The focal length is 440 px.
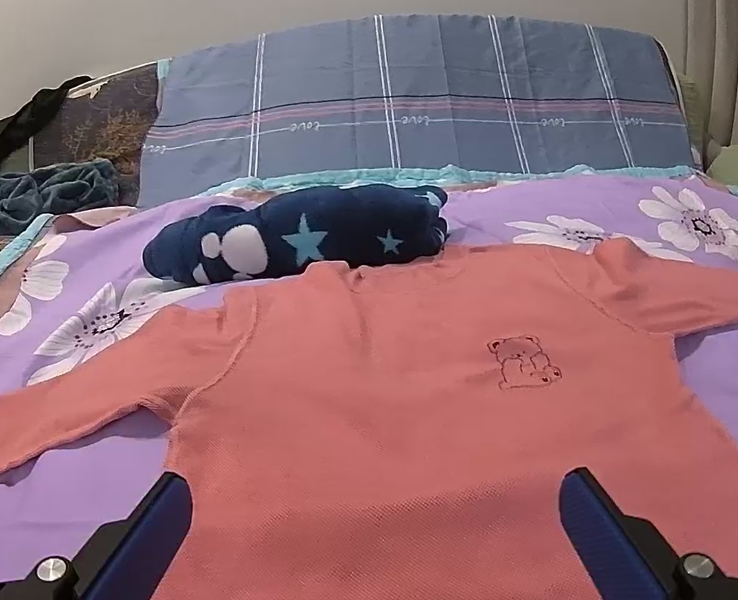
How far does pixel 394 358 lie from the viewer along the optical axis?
329mm

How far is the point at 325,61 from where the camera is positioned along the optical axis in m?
0.992

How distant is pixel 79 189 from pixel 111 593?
1.122 metres

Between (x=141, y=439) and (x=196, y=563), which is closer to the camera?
(x=196, y=563)

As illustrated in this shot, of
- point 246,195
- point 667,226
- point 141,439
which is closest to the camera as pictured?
point 141,439

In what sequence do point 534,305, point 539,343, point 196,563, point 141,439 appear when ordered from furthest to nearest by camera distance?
point 534,305, point 539,343, point 141,439, point 196,563

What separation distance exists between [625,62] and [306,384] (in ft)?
4.284

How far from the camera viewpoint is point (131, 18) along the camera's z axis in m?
1.019

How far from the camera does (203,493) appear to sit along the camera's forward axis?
22.9 cm

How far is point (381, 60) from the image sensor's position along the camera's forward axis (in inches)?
39.06

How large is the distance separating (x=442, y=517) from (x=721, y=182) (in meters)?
1.289

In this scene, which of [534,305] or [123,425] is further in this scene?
[534,305]

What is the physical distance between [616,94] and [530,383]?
1115 mm

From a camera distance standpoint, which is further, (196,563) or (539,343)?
(539,343)

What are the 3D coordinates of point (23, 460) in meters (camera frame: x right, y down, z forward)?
(-0.297, 0.125, 0.272)

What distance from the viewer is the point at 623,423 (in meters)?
0.247

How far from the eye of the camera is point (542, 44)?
39.92 inches

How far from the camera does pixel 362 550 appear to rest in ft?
0.642

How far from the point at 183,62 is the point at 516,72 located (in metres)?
0.881

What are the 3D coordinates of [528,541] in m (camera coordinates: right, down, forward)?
(0.081, 0.119, 0.188)

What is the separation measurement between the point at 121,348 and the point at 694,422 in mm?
486

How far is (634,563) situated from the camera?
6.3cm

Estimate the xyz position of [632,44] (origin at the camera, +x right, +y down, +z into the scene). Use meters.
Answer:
(0.781, -0.804, 1.005)
